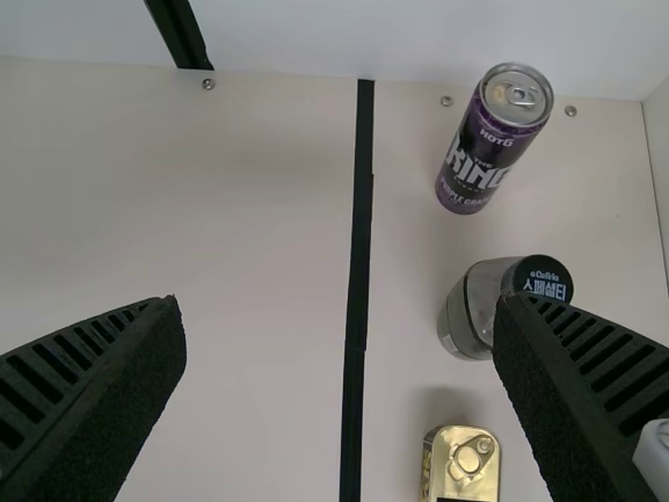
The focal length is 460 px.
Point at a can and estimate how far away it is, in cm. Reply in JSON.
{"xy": [511, 103], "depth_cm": 32.2}
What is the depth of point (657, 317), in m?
0.446
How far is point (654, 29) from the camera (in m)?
0.421
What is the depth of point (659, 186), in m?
0.479
